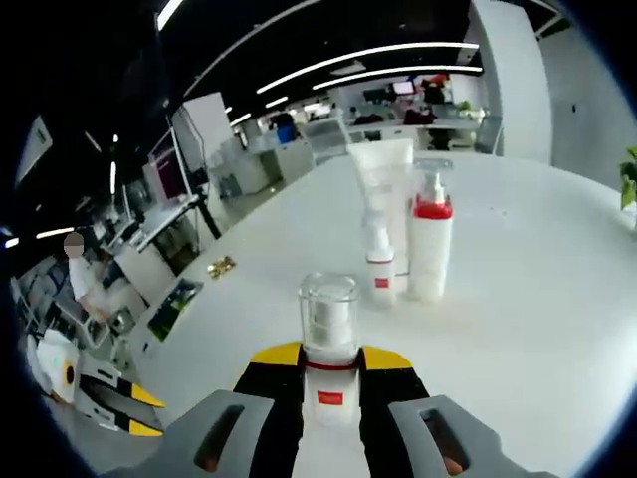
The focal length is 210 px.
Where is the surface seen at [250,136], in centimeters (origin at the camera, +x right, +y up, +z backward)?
(-182.3, 251.7, -399.1)

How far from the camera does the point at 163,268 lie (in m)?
1.25

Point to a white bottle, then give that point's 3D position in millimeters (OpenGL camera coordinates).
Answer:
(328, 398), at (-2, -89, -103)

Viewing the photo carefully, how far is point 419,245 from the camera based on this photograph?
0.20 metres

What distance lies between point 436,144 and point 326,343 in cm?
284.0

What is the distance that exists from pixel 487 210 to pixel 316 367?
0.45 metres

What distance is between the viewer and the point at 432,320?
216 mm

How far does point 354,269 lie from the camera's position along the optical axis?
1.058 ft

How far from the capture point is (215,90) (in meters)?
2.92

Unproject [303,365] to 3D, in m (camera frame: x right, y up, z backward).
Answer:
(-0.014, -0.057, -0.091)

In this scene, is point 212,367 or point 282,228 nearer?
point 212,367

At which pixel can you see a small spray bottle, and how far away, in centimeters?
(379, 264), 20.1 centimeters

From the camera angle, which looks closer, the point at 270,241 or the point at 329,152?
the point at 270,241

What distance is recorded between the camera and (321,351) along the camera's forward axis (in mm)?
90

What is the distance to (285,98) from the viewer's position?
12.931 ft

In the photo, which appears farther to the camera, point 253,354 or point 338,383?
point 253,354

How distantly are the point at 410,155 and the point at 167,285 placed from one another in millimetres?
1799

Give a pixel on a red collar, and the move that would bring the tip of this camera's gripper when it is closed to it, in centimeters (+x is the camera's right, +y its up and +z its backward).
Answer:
(433, 210), offset (7.9, 9.0, -4.2)

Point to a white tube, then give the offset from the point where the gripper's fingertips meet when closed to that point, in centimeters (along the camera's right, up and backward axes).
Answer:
(383,179), offset (3.7, 11.9, -5.6)

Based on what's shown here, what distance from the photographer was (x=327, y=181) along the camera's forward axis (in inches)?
27.82

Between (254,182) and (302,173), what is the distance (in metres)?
1.05

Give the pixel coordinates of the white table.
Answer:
(518,299)
